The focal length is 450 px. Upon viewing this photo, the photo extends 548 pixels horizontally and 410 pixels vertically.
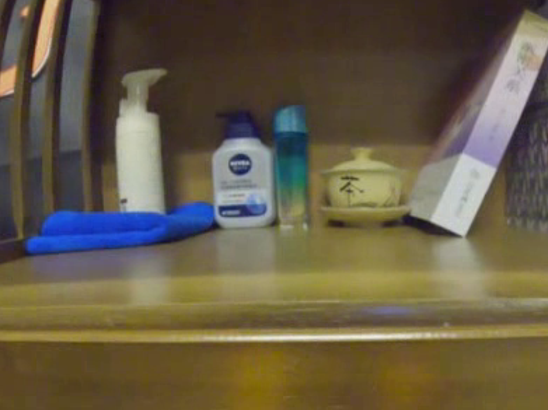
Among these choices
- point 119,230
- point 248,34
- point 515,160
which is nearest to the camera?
point 119,230

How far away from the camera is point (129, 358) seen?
12.5 cm

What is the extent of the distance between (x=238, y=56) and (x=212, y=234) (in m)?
0.249

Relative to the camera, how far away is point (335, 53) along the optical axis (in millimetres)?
482

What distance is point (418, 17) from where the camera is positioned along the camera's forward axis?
46.5cm

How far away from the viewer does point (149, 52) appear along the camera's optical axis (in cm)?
52.0

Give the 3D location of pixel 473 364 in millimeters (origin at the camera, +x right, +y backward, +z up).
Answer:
(57, -111, -50)

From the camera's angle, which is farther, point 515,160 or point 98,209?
point 98,209

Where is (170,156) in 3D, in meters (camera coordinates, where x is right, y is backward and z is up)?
(-0.119, -0.515, 0.070)

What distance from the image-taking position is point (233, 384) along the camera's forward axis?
0.120m

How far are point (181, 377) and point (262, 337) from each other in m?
0.029

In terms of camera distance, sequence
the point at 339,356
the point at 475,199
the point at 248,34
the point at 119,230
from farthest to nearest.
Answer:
the point at 248,34, the point at 119,230, the point at 475,199, the point at 339,356

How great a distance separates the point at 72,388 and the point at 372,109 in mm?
430

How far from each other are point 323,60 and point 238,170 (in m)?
0.174

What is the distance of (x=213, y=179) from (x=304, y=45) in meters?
0.205

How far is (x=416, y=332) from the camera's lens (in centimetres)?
11.6

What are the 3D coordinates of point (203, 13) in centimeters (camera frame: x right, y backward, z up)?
(-9.0, -50.8, 28.2)

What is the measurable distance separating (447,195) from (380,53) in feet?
0.835

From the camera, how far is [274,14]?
0.494 meters

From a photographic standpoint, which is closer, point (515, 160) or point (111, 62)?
point (515, 160)

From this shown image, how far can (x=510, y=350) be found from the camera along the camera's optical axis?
0.361ft

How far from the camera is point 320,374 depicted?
0.117 metres

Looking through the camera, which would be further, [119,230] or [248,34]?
[248,34]
